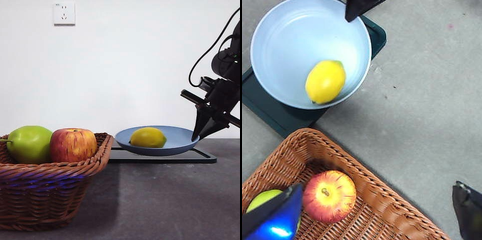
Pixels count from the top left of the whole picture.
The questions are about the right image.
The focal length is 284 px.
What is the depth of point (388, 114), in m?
0.493
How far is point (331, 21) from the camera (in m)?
0.514
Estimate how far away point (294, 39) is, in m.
0.515
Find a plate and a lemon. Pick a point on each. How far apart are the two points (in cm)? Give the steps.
Plate: at (292, 39), depth ≈ 51.4 cm
Lemon: at (325, 81), depth ≈ 45.4 cm
Difference across the image ≈ 11.2 cm
Depth difference = 51.4 − 45.4 = 6.0 cm
Distance = √(difference across the image² + depth difference²) = √(11.2² + 6.0²) = 12.7 cm
